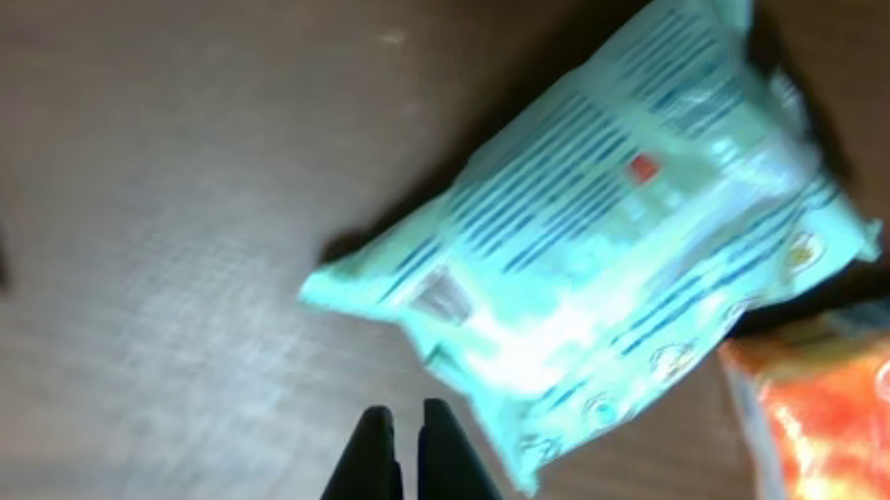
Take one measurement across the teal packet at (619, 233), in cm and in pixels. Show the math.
Actual size ~ 6.7 cm
Edges: (520, 115), (713, 343)
Apparent size = sqrt((713 - 520)**2 + (343 - 115)**2) = 299 px
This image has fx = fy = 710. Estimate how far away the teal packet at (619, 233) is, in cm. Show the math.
Distance = focal length * actual size / apparent size = 710 * 6.7 / 299 = 15.9 cm
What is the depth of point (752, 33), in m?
0.172
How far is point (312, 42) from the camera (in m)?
0.174
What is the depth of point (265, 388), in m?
0.198
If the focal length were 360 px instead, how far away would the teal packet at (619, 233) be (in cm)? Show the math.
Distance = focal length * actual size / apparent size = 360 * 6.7 / 299 = 8.1 cm
